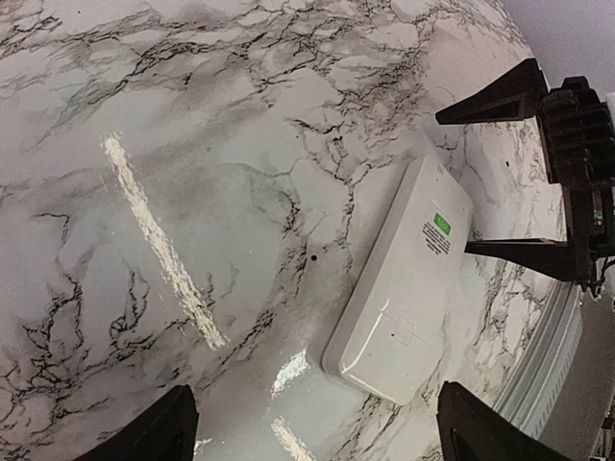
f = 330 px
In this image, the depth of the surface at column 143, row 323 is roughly 11.2 cm.
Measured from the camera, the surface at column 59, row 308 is 9.6 cm away.
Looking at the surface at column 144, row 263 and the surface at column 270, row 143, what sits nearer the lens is the surface at column 144, row 263.
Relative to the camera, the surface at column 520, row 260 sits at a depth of 16.6 cm.
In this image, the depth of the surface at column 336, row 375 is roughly 13.7 cm.
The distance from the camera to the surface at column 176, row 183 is 12.7 cm.
